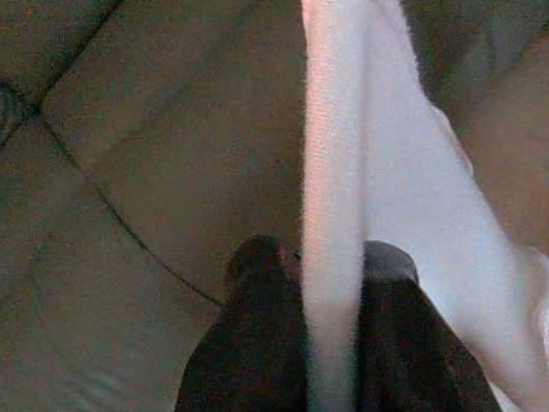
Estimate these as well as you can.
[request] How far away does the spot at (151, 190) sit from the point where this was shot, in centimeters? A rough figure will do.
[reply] 54 cm
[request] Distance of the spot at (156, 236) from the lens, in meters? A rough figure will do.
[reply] 0.51 m
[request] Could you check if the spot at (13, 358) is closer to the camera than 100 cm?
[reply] Yes
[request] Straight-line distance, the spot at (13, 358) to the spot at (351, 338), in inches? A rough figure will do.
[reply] 22 in
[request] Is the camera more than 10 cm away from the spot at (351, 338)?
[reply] No
